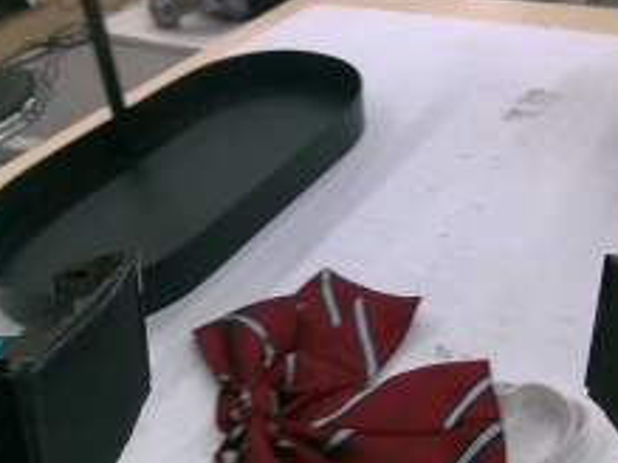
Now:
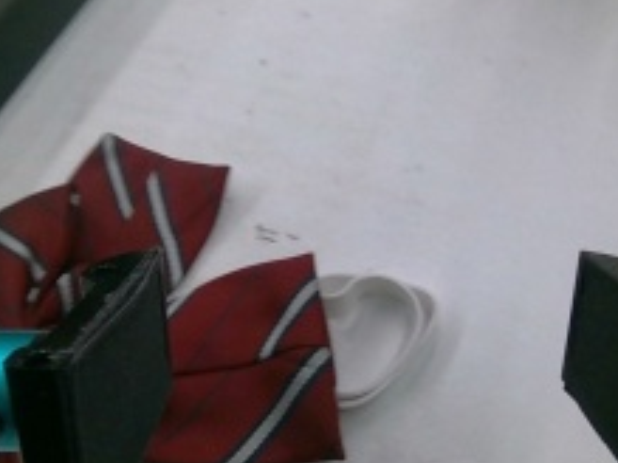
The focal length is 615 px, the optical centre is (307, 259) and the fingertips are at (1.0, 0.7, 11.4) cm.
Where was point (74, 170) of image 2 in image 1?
[300, 288]
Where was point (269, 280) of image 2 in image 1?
[452, 375]
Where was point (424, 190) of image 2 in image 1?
[574, 336]
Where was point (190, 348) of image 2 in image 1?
[385, 417]
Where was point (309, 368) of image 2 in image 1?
[485, 435]
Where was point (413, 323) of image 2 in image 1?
[566, 428]
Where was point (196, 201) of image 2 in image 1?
[391, 320]
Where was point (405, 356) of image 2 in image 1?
[560, 450]
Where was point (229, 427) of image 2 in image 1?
out of view
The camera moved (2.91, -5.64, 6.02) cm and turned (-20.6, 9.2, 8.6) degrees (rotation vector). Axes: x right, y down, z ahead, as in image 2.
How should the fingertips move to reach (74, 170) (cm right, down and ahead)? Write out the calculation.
Same point in image 1: (300, 288)
Lens distortion: small
Corrected for the turn = (300, 288) rotated by (20.6, -9.2, -8.6) degrees = (184, 68)
Parallax in x = 184 - 74 = 110 px
Pixels from centre = 184 - 307 = -123 px
Depth = (focal length × move right - pixels from centre × move ahead) / parallax = (615 × 2.91 - (-123) × 6.02) / 110 = (1789.65 - (-740.46)) / 110 = 2530.11 / 110 = 23.0 cm
Right of the camera = (x - centre x) × depth / focal length = (74 - 307) × 23.0 / 615 = -8.7 cm
Down from the camera = (y - centre y) × depth / focal length = (170 - 259) × 23.0 / 615 = -3.3 cm
Offset = (right, down, depth) - fingertips = (-8.7, -3.3, 23.0) - (1.0, 0.7, 11.4) = (-9.7, -4.0, 11.6) cm
Would closing now pinch that exact spot? no
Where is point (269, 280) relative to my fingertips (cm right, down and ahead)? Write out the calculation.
Same point in image 1: (452, 375)
Lens distortion: small
Corrected for the turn = (452, 375) rotated by (20.6, -9.2, -8.6) degrees = (349, 136)
Parallax in y = 136 - 280 = -144 px
Pixels from centre = 136 - 259 = -123 px
Depth = (focal length × move down - pixels from centre × move ahead) / parallax = (615 × (-5.64) - (-123) × 6.02) / (-144) = (-3468.6 - (-740.46)) / (-144) = -2728.14 / (-144) = 18.9 cm
Right of the camera = (x - centre x) × depth / focal length = (269 - 307) × 18.9 / 615 = -1.2 cm
Down from the camera = (y - centre y) × depth / focal length = (280 - 259) × 18.9 / 615 = 0.6 cm
Offset = (right, down, depth) - fingertips = (-1.2, 0.6, 18.9) - (1.0, 0.7, 11.4) = (-2.2, -0.1, 7.5) cm
Would closing now pinch that exact spot? no
